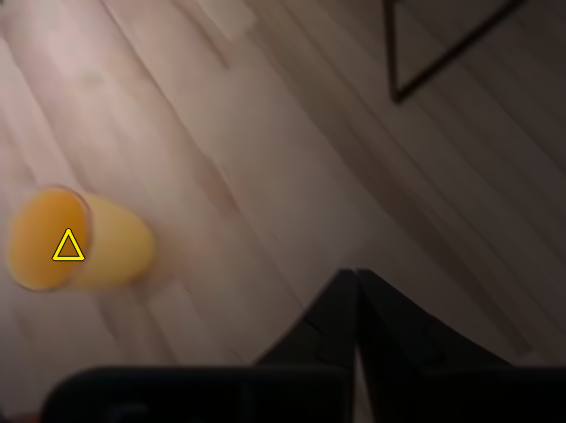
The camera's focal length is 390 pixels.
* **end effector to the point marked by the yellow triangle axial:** 22 cm
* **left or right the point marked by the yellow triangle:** left
